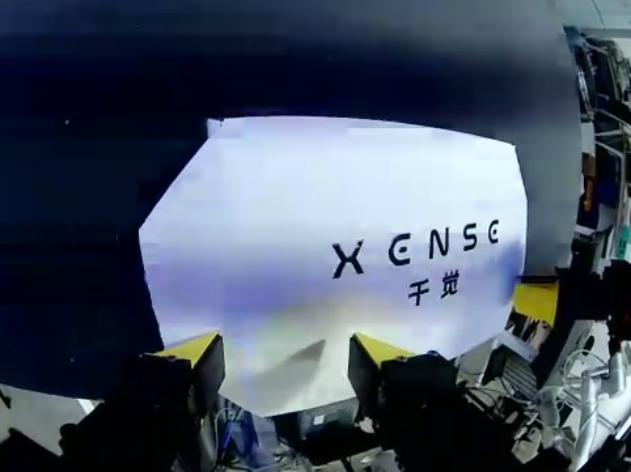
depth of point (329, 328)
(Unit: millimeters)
About 121 mm.
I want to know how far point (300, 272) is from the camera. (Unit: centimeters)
About 11.1 cm.
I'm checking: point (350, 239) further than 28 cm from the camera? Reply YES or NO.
NO.
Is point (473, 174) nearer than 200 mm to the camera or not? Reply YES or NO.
YES.
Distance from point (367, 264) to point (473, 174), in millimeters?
About 89 mm.
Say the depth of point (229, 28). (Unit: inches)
About 4.4 in.
